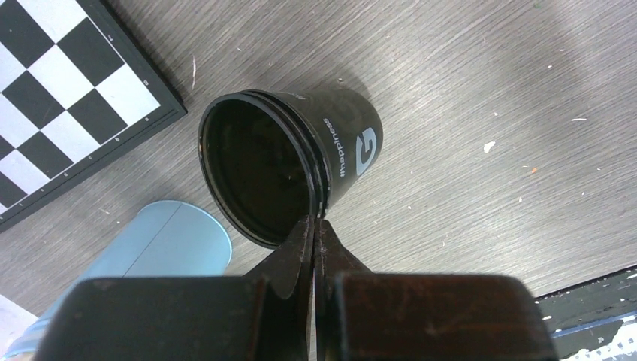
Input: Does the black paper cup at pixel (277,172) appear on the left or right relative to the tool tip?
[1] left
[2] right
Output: [1]
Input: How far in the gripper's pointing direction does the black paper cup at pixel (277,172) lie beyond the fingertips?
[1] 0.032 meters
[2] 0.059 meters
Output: [2]
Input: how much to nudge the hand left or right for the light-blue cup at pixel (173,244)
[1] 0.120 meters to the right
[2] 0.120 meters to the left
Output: [2]
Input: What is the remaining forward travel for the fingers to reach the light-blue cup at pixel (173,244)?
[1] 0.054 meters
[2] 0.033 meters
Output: [1]
